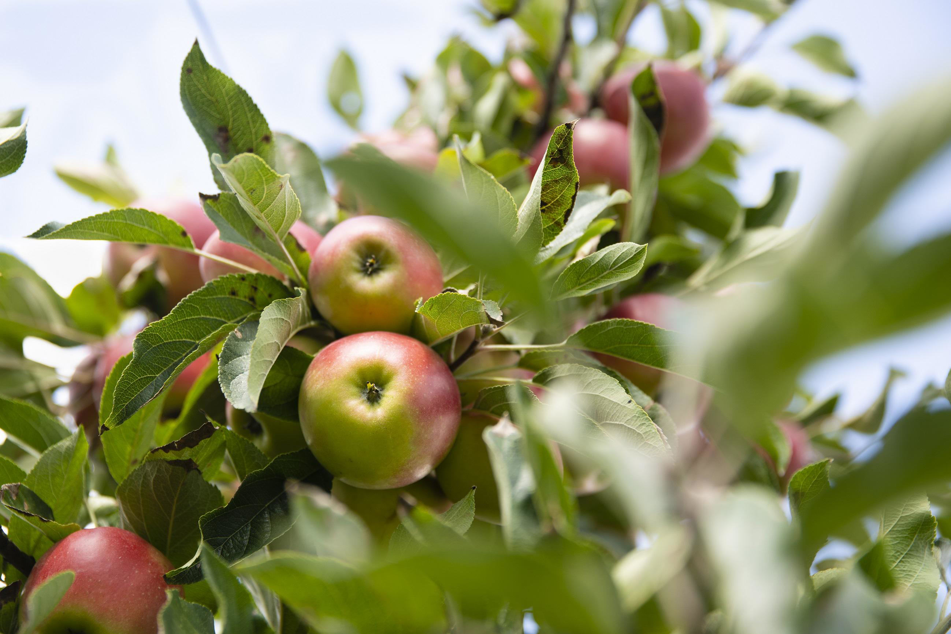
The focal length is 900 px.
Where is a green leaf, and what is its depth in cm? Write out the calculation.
Pixel: (440, 219)
Endpoints: (343, 155), (545, 296)
Size in the image = sqrt((545 - 343)^2 + (296 - 155)^2) = 246 px
Physical size ≈ 7.2 cm
Depth = focal length * physical size / size in the image = 900 * 7.2 / 246 = 26.3 cm
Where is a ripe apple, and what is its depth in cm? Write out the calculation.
Pixel: (378, 409)
Endpoints: (304, 378), (453, 437)
Size in the image = sqrt((453 - 304)^2 + (437 - 378)^2) = 160 px
Physical size ≈ 7.6 cm
Depth = focal length * physical size / size in the image = 900 * 7.6 / 160 = 42.8 cm
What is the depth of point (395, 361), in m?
0.430
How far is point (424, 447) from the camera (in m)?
0.428
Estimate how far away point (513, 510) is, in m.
0.313
